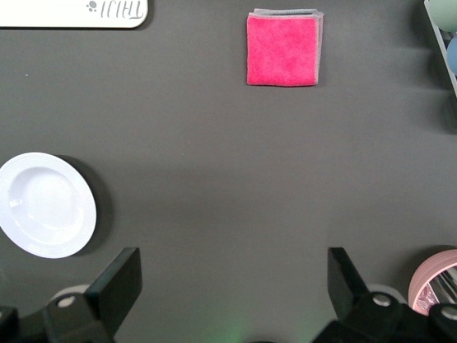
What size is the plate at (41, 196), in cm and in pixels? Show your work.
Physical size ≈ 22.2 cm
Edge pixels: (3, 165), (84, 245)
Apparent size = √((84 − 3)² + (245 − 165)²) = 114 px
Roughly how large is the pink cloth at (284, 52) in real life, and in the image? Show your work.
Physical size ≈ 12.2 cm
Edge pixels: (284, 86), (285, 11)
Apparent size = √((285 − 284)² + (86 − 11)²) = 75 px
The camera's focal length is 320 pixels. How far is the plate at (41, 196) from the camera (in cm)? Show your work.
Depth = focal length × physical size / apparent size = 320 × 22.2 / 114 = 62.3 cm
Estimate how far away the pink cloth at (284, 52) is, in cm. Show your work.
Depth = focal length × physical size / apparent size = 320 × 12.2 / 75 = 52.1 cm
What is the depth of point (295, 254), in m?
0.61
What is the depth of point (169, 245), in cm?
64.3
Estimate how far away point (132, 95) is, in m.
0.59
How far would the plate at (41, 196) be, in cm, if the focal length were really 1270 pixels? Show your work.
Depth = focal length × physical size / apparent size = 1270 × 22.2 / 114 = 247.3 cm
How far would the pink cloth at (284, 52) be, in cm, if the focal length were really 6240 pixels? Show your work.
Depth = focal length × physical size / apparent size = 6240 × 12.2 / 75 = 1015.0 cm
